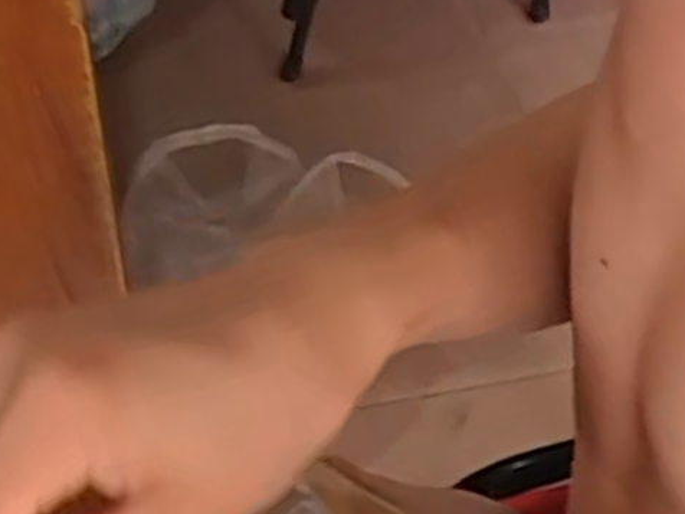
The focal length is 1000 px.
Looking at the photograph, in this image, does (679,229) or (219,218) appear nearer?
(679,229)

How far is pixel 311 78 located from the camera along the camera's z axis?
1.27m

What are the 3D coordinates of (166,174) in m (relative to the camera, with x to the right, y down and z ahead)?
(-0.145, -0.068, 0.815)

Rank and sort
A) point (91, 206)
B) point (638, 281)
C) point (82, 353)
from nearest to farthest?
point (82, 353) → point (638, 281) → point (91, 206)

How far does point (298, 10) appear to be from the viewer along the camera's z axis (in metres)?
1.19

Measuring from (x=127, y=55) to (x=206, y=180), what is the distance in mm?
462

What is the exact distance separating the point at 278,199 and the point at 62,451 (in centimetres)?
70.7

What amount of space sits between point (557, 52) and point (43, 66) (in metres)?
1.02

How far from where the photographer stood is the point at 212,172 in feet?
2.77

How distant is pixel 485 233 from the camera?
0.30 metres

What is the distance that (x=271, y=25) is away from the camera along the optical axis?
131.2 cm

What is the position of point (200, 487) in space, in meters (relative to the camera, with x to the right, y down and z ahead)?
(-0.030, 0.049, 0.210)

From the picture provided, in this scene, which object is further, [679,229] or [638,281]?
[638,281]

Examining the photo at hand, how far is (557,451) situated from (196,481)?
0.33 metres

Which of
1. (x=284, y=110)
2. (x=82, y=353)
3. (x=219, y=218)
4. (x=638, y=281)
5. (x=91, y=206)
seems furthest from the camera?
(x=284, y=110)

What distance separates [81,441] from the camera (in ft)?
0.64

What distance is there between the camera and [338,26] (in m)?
1.24

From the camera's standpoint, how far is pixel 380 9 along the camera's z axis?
126.5cm

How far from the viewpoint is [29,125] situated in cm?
36.1

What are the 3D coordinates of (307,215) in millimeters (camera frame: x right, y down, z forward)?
(-31, -36, 875)

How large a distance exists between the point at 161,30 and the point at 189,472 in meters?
1.14

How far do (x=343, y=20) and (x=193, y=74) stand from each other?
0.658ft
